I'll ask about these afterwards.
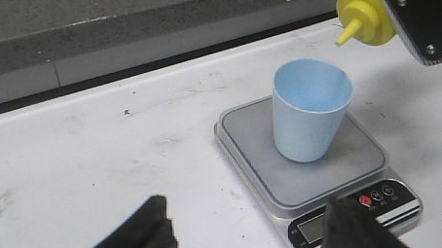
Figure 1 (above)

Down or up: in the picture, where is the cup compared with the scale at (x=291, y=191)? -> Up.
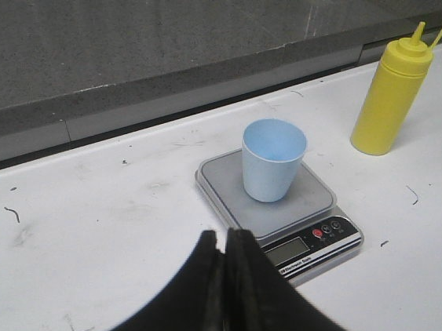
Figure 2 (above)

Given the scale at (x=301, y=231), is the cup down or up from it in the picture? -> Up.
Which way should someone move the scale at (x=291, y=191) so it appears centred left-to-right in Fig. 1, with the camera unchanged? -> Left.
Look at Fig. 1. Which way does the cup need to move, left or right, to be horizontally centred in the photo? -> Left.
